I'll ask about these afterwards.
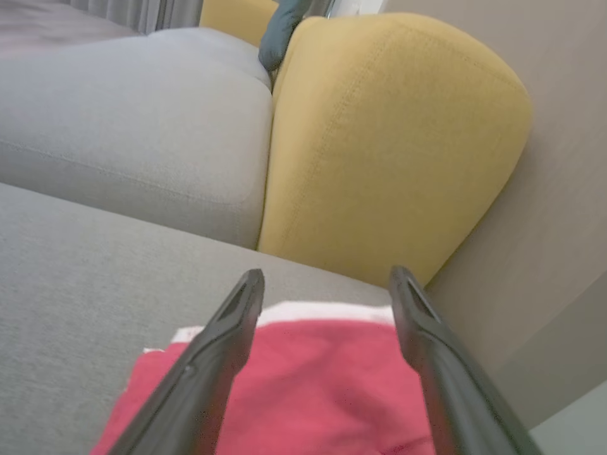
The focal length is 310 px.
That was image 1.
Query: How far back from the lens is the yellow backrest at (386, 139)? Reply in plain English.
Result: Maybe 40.0 centimeters.
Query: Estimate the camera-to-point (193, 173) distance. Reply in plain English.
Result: The camera is 52.3 centimeters from point (193, 173).
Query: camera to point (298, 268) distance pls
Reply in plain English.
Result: Roughly 39.6 centimeters from the viewpoint.
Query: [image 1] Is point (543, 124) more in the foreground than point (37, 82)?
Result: Yes.
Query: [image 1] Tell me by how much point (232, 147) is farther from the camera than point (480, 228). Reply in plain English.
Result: Looks like 15.8 centimeters.
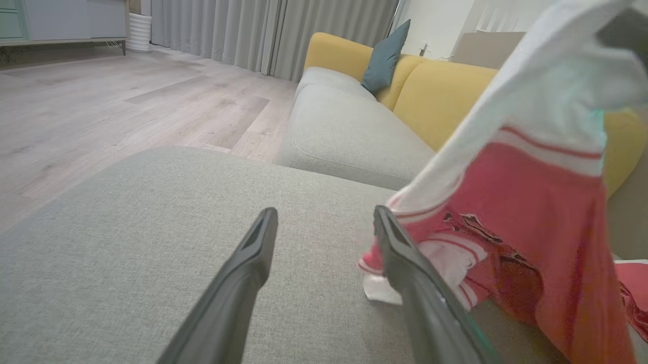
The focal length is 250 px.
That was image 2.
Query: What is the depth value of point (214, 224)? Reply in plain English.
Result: That's 27.5 centimeters.
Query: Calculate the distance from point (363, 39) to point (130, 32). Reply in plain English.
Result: Roughly 266.6 centimeters in a straight line.
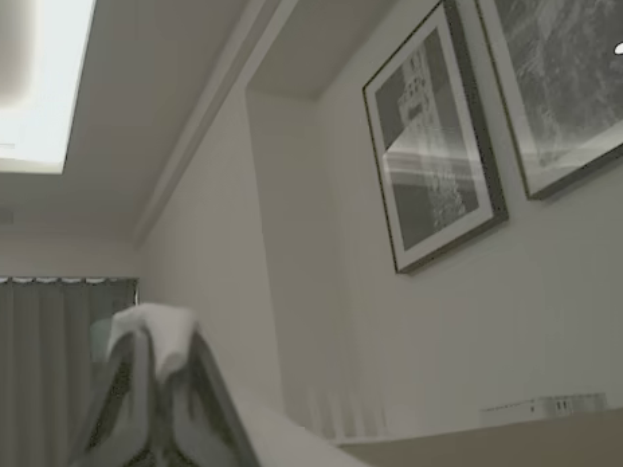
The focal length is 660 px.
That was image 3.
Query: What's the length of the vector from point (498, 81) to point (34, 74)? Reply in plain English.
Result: Somewhere around 192.2 centimeters.
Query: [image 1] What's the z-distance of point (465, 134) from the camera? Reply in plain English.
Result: 40.2 centimeters from the camera.
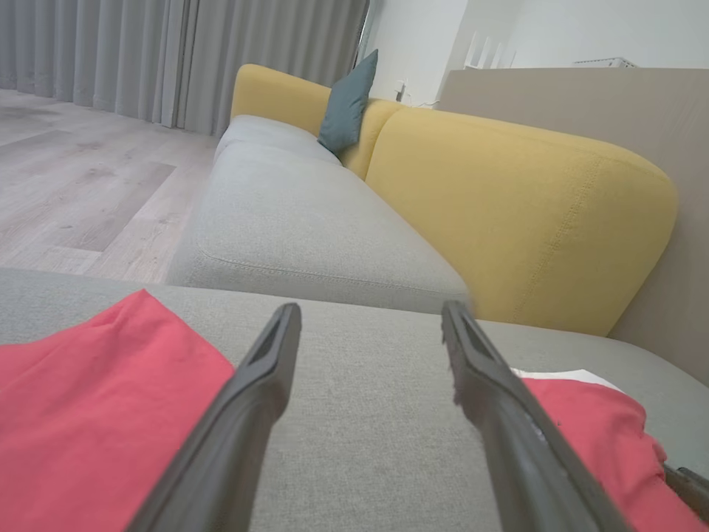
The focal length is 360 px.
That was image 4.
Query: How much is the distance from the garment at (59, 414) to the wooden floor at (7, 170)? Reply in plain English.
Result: Estimated: 184.5 centimeters.
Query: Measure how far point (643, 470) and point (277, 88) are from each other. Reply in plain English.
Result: Approximately 285.7 centimeters.
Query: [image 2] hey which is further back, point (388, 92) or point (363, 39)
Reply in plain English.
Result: Point (363, 39) is further away.
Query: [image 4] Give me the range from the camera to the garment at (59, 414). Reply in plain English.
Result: About 18.0 centimeters.
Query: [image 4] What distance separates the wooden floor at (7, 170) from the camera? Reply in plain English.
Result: 146.0 centimeters.
